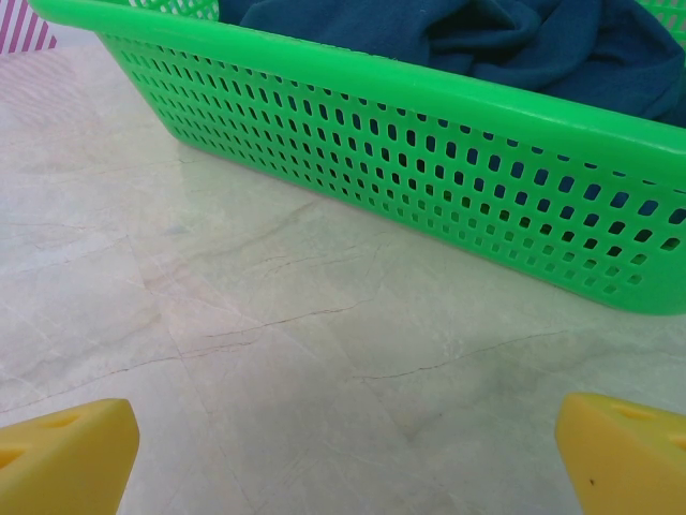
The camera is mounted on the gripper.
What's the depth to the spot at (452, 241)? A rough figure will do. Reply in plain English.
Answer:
About 19 cm.
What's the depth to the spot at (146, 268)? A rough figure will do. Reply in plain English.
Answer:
About 21 cm.
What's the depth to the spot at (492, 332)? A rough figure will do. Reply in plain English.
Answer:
About 17 cm.
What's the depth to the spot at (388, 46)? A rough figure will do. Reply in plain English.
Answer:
About 20 cm.
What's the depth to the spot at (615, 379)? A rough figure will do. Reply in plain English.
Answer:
About 16 cm.
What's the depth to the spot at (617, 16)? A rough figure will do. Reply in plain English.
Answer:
About 24 cm.
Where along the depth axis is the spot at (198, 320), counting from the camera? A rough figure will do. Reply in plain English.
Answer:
It's about 19 cm away.
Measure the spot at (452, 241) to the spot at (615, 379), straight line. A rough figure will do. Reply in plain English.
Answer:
Estimated: 8 cm.
